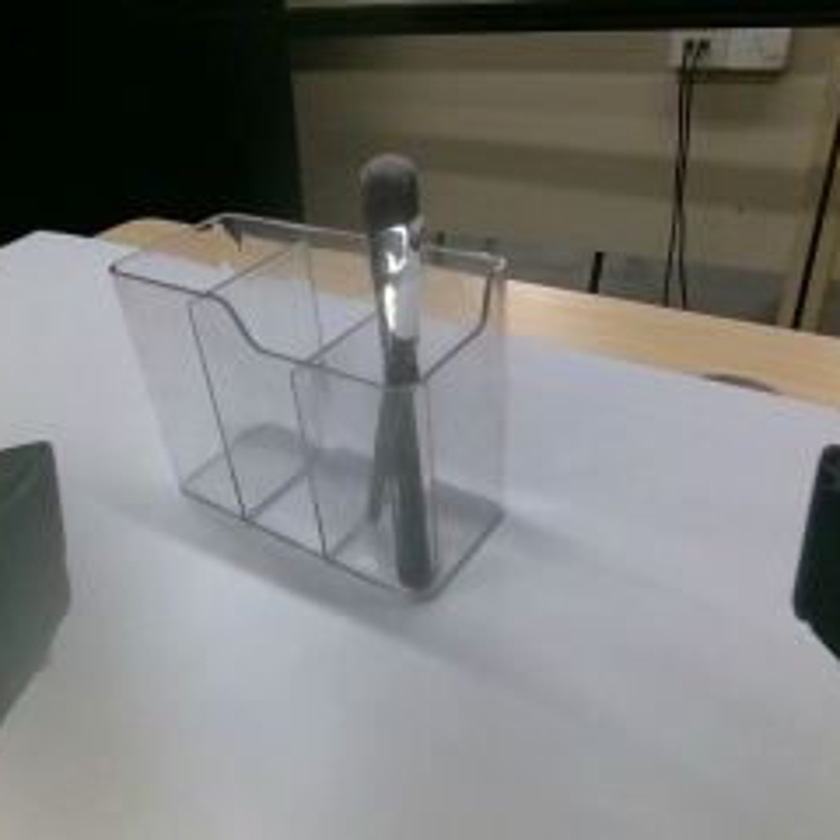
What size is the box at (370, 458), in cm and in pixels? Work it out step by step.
True size: about 14.1 cm
Edges: (293, 226), (417, 598)
Apparent size = sqrt((417 - 293)^2 + (598 - 226)^2) = 392 px
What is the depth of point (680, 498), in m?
0.280
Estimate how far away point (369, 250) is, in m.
0.261
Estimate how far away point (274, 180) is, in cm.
138.8
